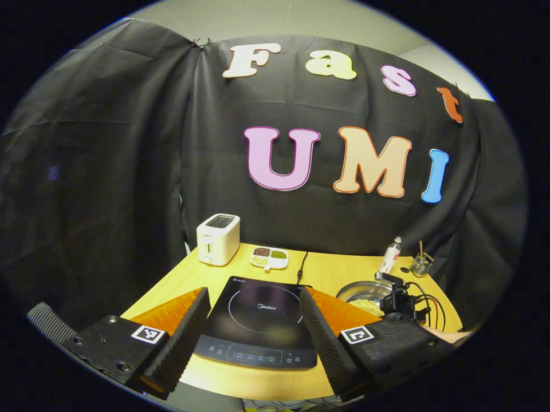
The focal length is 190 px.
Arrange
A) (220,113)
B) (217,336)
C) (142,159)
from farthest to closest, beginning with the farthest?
(220,113) → (142,159) → (217,336)

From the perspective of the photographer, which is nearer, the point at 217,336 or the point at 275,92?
the point at 217,336

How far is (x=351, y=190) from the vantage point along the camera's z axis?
2.335 ft

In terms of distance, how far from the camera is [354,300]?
46.6 cm

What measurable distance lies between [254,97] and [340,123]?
1.264ft

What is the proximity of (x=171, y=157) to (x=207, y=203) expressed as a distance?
31.0 centimetres

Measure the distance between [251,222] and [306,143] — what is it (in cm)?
45.6

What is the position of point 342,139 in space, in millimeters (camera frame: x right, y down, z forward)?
(281, -305, 673)

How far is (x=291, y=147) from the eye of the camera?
2.328 ft

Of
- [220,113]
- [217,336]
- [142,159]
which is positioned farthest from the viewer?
[220,113]

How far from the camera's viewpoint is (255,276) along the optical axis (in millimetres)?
619

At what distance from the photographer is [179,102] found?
647 millimetres

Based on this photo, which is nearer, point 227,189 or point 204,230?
point 204,230

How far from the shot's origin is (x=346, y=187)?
27.96 inches

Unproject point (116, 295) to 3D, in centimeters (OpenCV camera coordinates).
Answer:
(-61.1, 40.5, 43.0)

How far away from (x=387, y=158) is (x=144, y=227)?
1.080 meters

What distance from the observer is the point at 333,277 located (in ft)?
2.087

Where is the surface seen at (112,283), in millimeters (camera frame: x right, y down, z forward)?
(-602, 334, 421)

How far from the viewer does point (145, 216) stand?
633mm

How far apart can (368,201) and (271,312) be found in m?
0.623

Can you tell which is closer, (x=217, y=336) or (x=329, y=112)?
(x=217, y=336)

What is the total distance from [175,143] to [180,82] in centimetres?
37.2

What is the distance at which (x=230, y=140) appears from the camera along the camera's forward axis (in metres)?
0.729
